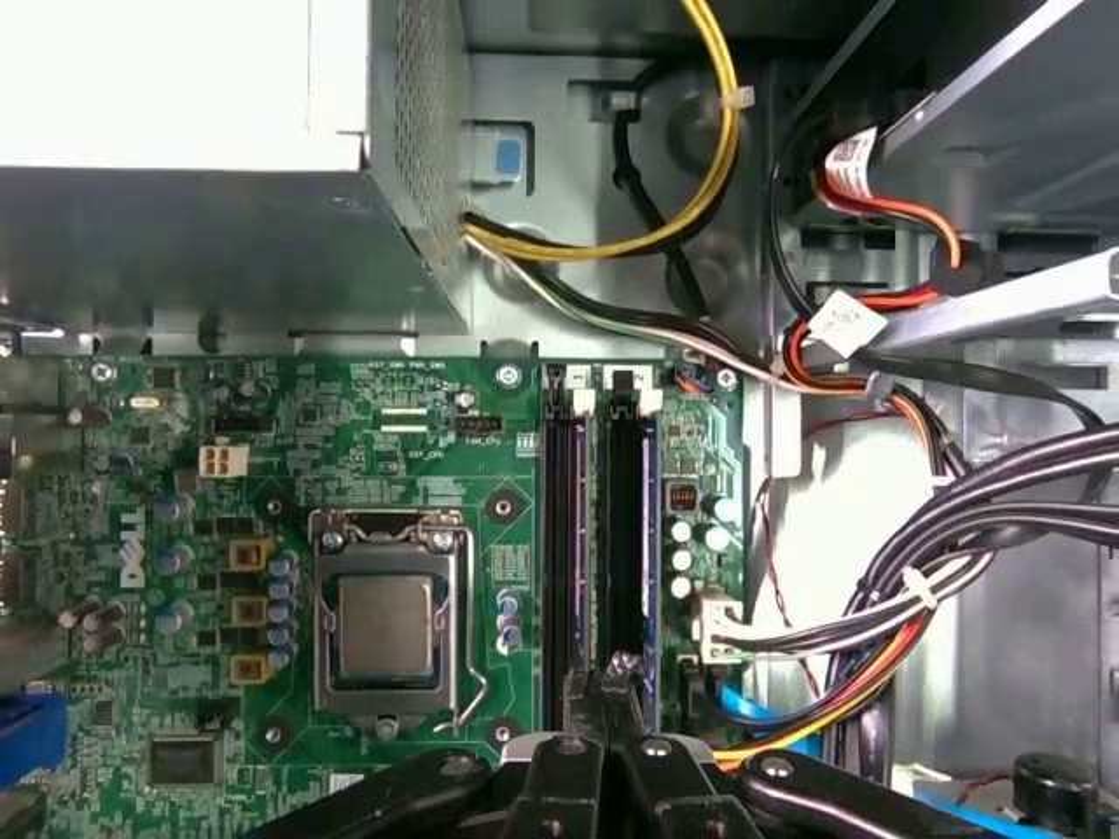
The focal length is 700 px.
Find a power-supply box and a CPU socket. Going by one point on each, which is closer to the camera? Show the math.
Power-supply box: pixel (193, 156), depth ≈ 8.7 cm
CPU socket: pixel (387, 624), depth ≈ 22.2 cm
Depths: 8.7 < 22.2
Closer to the camera: power-supply box
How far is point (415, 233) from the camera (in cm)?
12.7
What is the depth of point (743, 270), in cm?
24.4
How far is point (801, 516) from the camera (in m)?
0.248
